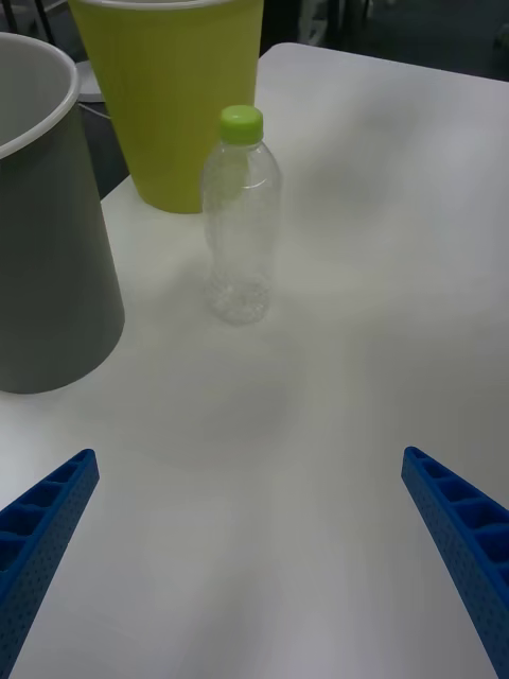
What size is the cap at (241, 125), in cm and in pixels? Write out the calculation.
Real span ≈ 2.9 cm
Endpoints: (221, 125), (262, 125)
Span in the image = 262 − 221 = 41 px
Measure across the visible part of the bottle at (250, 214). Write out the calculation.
Real span ≈ 6.0 cm
Endpoints: (205, 214), (278, 214)
Span in the image = 278 − 205 = 73 px
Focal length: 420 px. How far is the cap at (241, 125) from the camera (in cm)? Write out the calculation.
Distance from the camera = focal length × real span ÷ span in the image = 420 × 2.9 ÷ 41 = 29.7 cm
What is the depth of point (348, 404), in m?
0.382
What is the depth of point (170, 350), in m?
0.415
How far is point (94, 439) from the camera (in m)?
0.360
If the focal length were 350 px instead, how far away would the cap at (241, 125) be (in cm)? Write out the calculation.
Distance from the camera = focal length × real span ÷ span in the image = 350 × 2.9 ÷ 41 = 24.8 cm
